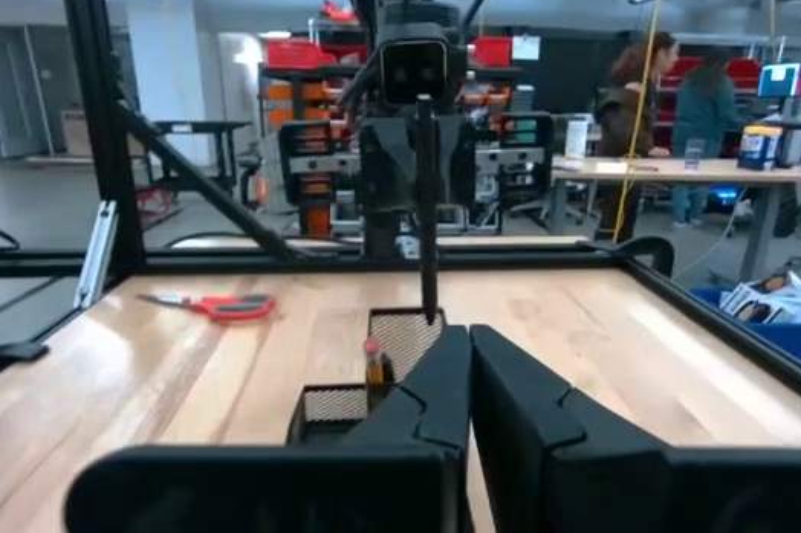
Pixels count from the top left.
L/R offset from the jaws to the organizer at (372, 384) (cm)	left 3.5
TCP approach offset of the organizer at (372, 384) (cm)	12.8
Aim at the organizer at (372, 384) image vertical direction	down
